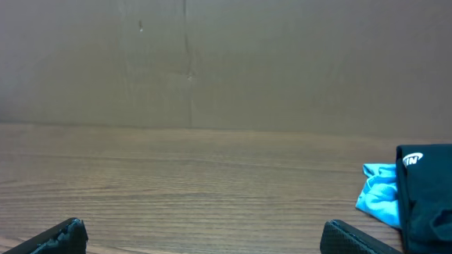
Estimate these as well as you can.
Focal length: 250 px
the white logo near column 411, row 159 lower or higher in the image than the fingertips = higher
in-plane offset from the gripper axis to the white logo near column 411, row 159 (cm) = right 29.0, down 9.9
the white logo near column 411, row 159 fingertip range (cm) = 38.9
